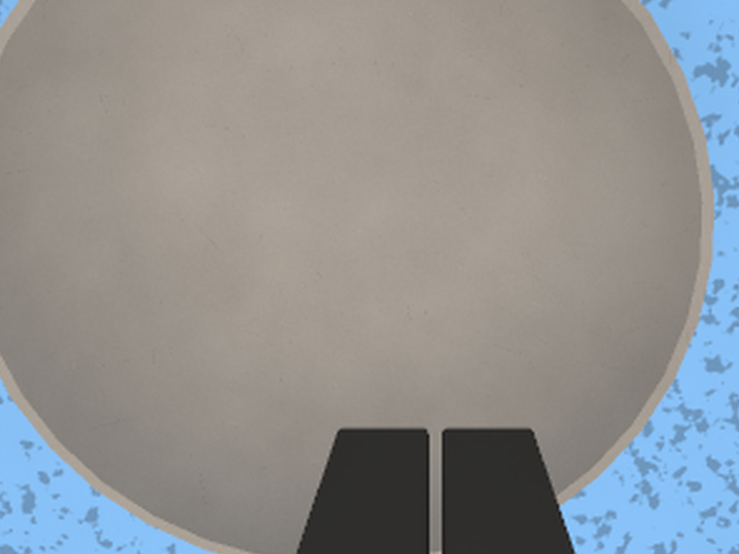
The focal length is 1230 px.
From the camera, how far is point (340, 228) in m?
0.339

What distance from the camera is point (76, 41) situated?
0.994ft

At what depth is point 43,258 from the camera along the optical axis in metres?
0.324

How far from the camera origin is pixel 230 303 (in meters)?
0.348

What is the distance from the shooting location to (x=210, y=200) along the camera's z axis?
338 millimetres

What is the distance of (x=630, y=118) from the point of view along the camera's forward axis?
30.4 cm

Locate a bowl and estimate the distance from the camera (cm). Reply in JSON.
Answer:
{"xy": [328, 190], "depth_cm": 33.6}
